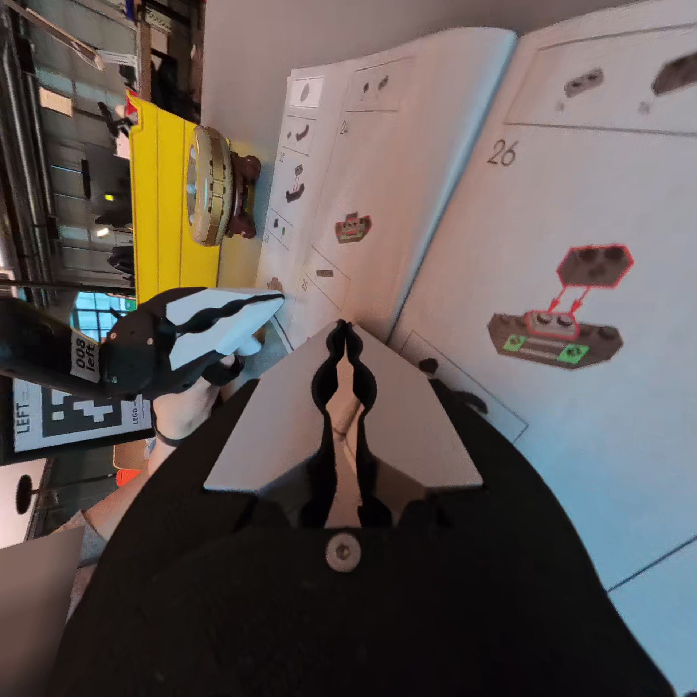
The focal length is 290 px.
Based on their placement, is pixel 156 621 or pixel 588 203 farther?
pixel 588 203

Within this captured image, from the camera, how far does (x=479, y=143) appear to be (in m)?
0.098

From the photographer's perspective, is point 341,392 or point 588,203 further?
point 341,392

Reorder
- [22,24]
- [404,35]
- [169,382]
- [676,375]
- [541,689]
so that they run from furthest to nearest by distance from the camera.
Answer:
[22,24] > [169,382] > [404,35] > [676,375] > [541,689]

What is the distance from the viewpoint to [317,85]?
0.606 ft

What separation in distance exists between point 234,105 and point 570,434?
0.457m

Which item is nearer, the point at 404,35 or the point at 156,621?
the point at 156,621

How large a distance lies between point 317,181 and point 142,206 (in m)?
0.285

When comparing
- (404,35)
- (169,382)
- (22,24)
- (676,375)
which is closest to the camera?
(676,375)

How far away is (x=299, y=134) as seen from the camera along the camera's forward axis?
0.684 feet

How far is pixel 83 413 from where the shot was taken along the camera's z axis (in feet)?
2.456

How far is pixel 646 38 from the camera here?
65 millimetres

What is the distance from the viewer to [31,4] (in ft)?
14.390

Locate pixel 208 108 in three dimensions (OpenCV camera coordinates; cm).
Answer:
(-22.9, -39.4, 47.9)

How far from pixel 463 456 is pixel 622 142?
0.273ft

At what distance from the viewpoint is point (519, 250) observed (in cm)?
8.9

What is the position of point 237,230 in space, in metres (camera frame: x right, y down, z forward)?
(-0.110, -0.116, 0.288)

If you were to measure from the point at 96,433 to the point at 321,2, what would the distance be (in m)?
0.961

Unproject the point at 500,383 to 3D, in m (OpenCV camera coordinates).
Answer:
(0.049, 0.011, 0.094)

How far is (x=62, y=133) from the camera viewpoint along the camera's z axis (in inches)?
192.24

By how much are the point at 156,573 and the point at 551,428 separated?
0.097m

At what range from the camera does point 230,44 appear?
1.163 feet

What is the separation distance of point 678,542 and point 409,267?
0.106 m
